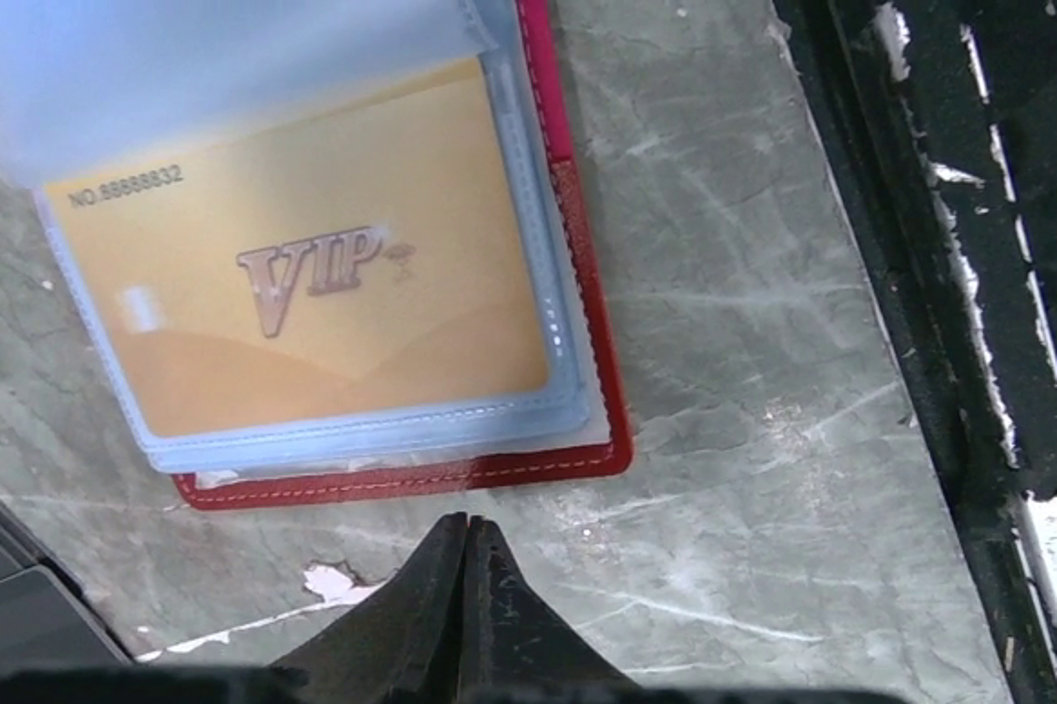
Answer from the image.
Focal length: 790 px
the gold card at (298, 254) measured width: 0.050 m
